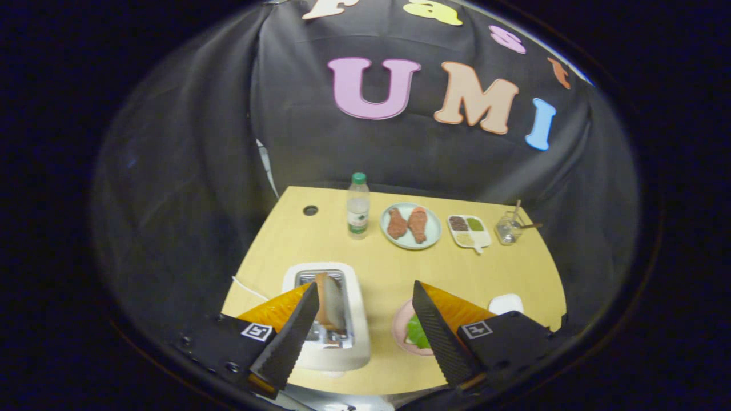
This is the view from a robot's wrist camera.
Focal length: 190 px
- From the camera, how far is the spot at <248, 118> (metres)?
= 0.571
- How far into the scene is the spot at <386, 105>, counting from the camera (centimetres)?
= 59.5
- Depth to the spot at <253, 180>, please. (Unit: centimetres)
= 71.9
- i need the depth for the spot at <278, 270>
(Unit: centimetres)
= 44.2
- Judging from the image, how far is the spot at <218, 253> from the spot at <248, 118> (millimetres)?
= 660
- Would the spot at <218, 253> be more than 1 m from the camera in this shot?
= no
